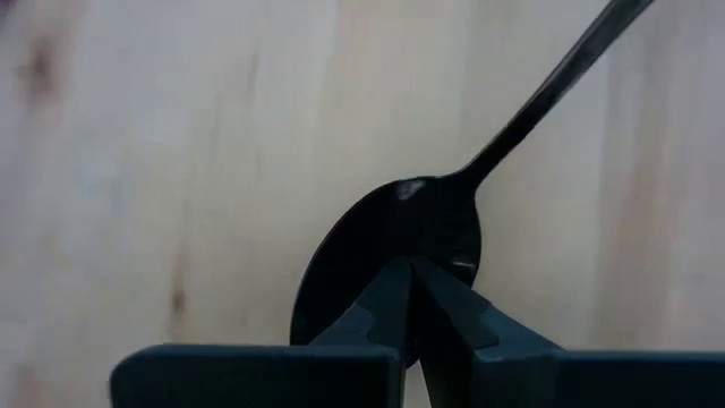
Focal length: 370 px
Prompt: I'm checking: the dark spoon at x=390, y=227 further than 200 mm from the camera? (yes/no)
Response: No.

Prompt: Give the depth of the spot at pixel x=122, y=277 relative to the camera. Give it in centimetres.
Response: 11.4 cm.

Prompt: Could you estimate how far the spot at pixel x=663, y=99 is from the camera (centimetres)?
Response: 10.7 cm.

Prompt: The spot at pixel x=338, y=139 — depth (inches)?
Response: 4.4 in.

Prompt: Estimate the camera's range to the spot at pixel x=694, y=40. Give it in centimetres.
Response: 10.7 cm.

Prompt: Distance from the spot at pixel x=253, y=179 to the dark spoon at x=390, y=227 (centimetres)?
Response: 4.5 cm.

